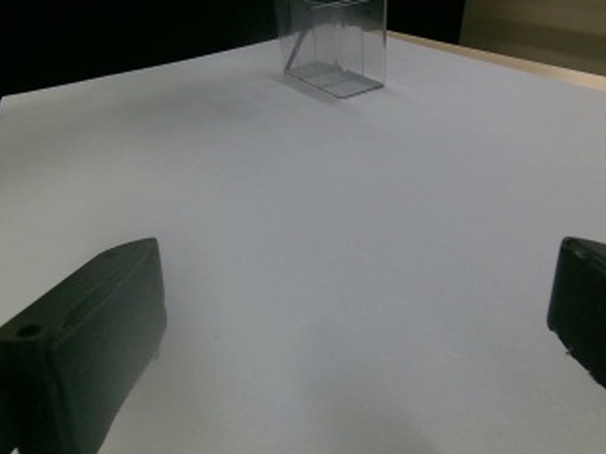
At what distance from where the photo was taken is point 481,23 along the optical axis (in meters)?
1.536

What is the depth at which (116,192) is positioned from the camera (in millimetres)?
306

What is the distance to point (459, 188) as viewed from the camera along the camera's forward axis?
10.28 inches

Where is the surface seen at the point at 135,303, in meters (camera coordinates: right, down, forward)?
(-0.032, 0.015, 0.079)

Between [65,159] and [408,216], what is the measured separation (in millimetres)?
298

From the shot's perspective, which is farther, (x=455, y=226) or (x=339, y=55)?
(x=339, y=55)

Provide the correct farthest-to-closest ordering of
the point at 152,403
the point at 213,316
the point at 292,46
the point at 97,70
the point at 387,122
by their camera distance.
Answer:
the point at 97,70 → the point at 292,46 → the point at 387,122 → the point at 213,316 → the point at 152,403

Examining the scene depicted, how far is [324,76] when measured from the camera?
41.2cm

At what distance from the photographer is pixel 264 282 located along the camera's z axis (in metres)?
0.212

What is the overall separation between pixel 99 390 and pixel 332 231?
180mm

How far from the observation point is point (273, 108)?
1.329 ft

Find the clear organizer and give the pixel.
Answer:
(332, 48)

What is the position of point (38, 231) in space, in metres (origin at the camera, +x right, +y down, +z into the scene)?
(-0.173, 0.003, 0.276)

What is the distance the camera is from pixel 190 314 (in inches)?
7.90

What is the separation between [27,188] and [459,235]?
0.320 meters

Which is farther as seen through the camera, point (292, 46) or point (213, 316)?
point (292, 46)

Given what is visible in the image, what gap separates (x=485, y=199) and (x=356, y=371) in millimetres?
145

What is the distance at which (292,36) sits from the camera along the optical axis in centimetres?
43.6
